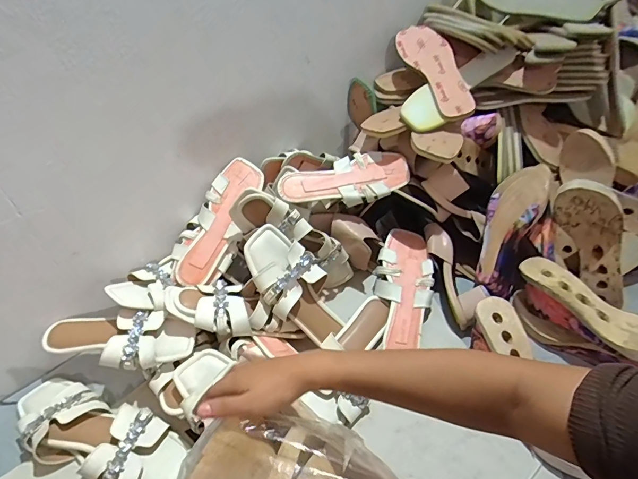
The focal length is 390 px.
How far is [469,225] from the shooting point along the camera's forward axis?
70.5cm

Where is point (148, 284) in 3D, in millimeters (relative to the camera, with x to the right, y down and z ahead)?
(-273, 72, 626)

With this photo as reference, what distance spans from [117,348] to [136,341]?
27 mm

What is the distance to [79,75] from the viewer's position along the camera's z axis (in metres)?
0.48

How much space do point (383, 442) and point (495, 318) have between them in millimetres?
240

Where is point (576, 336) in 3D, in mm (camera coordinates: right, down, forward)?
(388, 146, 589)

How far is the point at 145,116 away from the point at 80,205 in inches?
6.16

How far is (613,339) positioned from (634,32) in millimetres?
623

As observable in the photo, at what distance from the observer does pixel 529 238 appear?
2.172ft

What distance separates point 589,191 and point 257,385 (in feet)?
1.75

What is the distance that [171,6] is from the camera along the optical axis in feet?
1.68

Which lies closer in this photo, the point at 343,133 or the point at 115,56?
the point at 115,56

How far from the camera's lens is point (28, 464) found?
1.780ft

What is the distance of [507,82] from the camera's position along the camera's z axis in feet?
2.29

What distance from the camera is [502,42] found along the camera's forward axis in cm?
66.1

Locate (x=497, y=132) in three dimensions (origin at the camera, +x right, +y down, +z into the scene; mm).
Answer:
(321, -193, 706)

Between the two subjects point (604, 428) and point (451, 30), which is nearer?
point (604, 428)

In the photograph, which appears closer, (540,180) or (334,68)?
(540,180)

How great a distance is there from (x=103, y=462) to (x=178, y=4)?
0.60m

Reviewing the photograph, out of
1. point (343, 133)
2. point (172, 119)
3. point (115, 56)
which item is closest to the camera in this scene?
point (115, 56)

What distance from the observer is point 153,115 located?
22.15 inches

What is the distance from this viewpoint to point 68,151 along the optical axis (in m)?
0.52

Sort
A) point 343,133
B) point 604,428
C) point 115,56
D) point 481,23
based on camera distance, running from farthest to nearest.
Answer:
1. point 343,133
2. point 481,23
3. point 115,56
4. point 604,428
